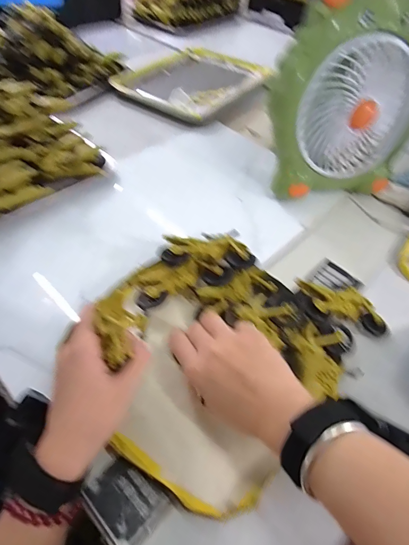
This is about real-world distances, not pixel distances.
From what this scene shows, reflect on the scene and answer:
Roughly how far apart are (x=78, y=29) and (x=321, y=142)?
88.2cm

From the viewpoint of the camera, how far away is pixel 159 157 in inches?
23.59

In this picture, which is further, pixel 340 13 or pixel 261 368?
pixel 340 13

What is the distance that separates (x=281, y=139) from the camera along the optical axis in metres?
0.478

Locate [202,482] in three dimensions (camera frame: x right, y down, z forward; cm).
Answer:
(-0.2, 19.0, 30.4)

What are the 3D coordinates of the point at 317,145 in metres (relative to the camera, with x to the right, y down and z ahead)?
(0.167, -0.186, 0.496)

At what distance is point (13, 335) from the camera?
37.3 cm

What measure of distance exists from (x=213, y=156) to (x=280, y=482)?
521mm

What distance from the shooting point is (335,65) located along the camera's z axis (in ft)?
1.416

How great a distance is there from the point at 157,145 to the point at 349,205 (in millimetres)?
356

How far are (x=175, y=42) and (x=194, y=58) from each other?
0.239 meters

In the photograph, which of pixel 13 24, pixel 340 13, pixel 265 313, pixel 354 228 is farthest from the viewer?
pixel 13 24

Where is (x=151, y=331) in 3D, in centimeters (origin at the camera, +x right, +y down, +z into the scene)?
(-5.9, 6.6, 37.6)

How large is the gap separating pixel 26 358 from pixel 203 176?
389mm

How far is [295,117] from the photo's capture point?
18.13 inches

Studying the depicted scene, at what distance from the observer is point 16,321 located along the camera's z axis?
383mm

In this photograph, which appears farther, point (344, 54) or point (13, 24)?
point (13, 24)

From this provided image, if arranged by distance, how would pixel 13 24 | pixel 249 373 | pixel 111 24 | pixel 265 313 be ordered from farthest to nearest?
1. pixel 111 24
2. pixel 13 24
3. pixel 265 313
4. pixel 249 373

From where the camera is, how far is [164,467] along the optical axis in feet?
1.018

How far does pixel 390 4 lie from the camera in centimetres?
40.3

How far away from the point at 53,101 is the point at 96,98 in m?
0.192

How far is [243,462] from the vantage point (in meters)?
0.308
